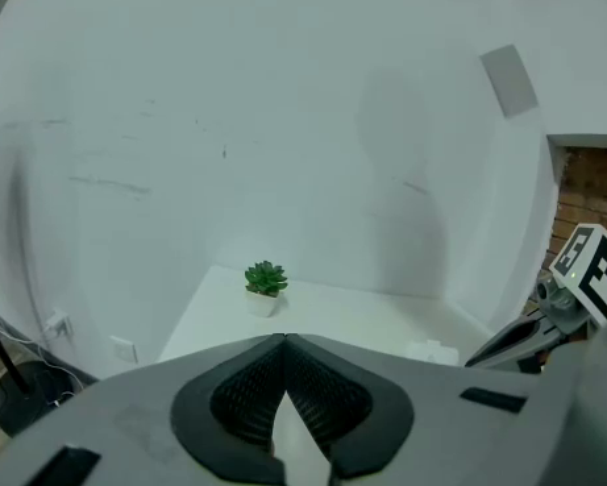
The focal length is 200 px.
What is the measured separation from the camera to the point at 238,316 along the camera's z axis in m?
0.292

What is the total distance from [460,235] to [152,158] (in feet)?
2.812

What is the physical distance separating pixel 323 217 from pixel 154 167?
15.49 inches

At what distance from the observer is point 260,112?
1.187ft

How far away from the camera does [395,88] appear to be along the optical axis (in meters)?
0.399

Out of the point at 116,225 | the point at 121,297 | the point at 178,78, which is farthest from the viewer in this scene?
the point at 121,297

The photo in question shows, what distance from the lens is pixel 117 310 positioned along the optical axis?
1.312ft

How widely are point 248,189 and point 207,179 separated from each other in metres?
0.090

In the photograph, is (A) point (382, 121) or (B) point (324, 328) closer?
(B) point (324, 328)

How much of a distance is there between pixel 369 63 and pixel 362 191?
31.7 centimetres

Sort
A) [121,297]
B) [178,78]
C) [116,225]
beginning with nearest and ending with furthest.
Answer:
1. [178,78]
2. [116,225]
3. [121,297]

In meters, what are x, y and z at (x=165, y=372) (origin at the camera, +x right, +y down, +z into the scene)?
(-0.048, 0.047, 0.054)

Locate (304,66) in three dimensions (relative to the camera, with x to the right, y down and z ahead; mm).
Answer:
(13, -385, 349)

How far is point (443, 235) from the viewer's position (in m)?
0.534

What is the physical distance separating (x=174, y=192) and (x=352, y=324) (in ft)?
1.491

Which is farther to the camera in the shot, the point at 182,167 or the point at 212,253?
the point at 212,253

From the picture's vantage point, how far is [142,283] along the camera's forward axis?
1.311 feet

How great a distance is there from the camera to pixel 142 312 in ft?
1.369

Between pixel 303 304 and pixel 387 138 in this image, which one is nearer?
pixel 303 304

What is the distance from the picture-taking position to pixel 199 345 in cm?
21.2

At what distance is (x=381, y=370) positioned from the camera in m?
0.065

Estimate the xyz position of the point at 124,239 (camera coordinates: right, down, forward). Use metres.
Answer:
(-0.423, -0.007, 0.363)

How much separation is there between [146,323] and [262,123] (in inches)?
23.20
